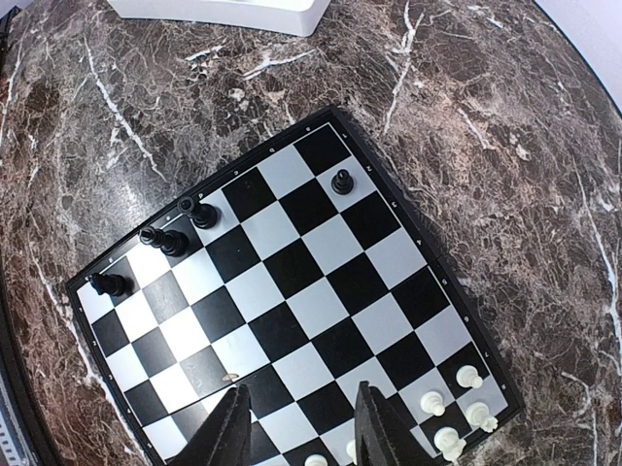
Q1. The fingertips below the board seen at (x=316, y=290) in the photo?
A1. yes

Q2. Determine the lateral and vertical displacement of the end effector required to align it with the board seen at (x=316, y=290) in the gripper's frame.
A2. right 9 mm, down 43 mm

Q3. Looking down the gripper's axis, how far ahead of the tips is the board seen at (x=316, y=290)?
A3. 122 mm

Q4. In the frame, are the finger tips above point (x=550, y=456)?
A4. yes

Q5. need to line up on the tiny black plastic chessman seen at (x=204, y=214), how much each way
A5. left 69 mm, up 2 mm

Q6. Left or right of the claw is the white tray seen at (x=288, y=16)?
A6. left

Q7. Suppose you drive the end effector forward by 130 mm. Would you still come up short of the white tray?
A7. yes

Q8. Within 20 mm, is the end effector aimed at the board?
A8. no

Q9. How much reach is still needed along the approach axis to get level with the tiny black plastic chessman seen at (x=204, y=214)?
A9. 148 mm

